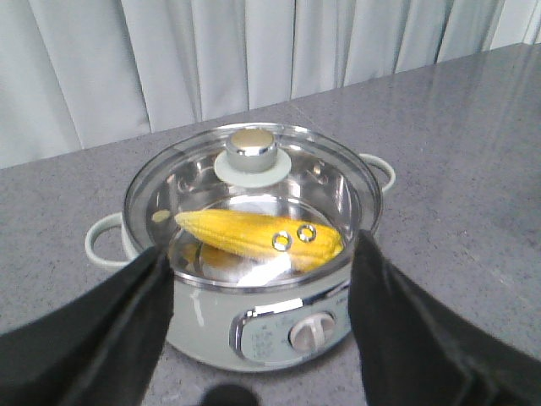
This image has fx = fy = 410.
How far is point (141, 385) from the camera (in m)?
0.090
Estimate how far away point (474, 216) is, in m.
0.558
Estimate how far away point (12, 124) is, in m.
0.621
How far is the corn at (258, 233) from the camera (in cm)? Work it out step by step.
True span ≈ 4.5 cm
Edges: (253, 258), (262, 215)
Span in pixels = √((262 - 253)² + (258 - 215)²) = 44 px
Depth = focal length × true span / span in pixels = 410 × 4.5 / 44 = 41.9 cm
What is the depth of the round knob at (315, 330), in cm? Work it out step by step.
True span ≈ 3.9 cm
Edges: (291, 345), (334, 320)
Span in pixels = √((334 - 291)² + (345 - 320)²) = 50 px
Depth = focal length × true span / span in pixels = 410 × 3.9 / 50 = 32.0 cm
